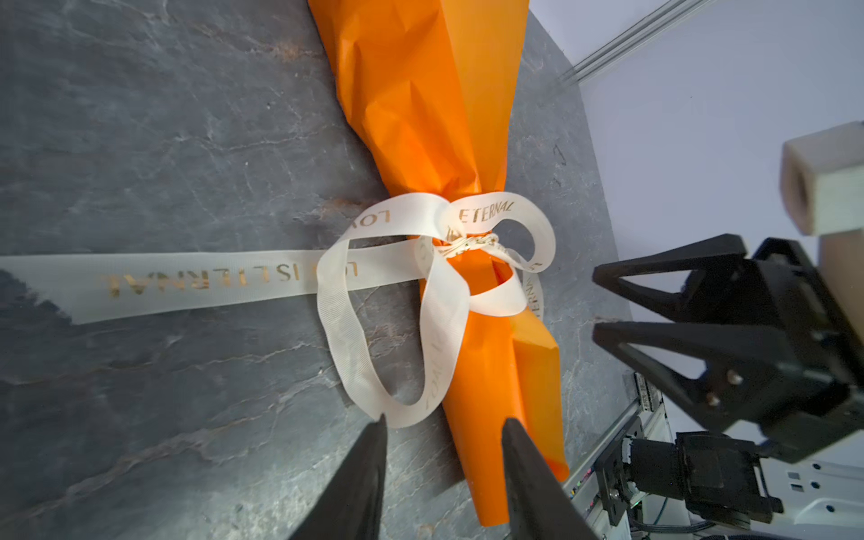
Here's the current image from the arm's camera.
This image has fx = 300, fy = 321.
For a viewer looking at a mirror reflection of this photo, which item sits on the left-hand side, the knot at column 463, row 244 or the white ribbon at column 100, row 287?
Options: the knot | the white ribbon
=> the knot
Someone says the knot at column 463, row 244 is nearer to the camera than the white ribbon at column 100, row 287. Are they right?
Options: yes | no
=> no
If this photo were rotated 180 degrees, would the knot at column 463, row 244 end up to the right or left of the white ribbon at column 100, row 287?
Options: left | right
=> left
